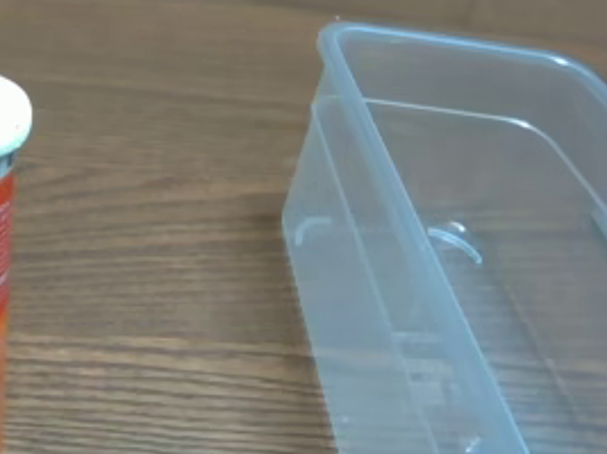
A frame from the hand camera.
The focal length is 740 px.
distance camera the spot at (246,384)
Approx. 299 millimeters
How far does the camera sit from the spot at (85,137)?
Approx. 402 millimeters
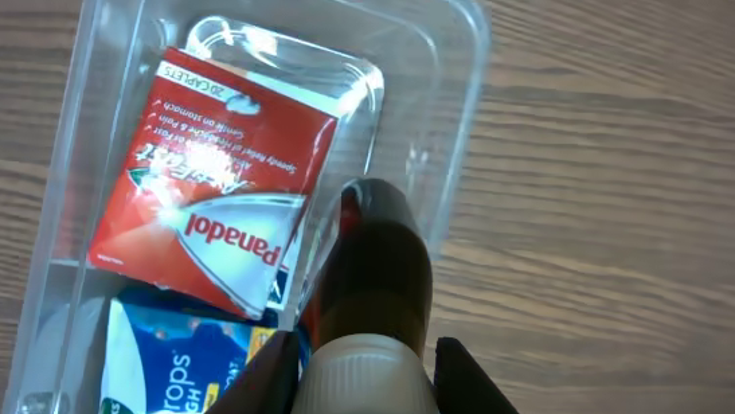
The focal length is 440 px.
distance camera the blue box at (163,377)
Approx. 212 millimeters
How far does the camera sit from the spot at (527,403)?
Approx. 306 millimeters
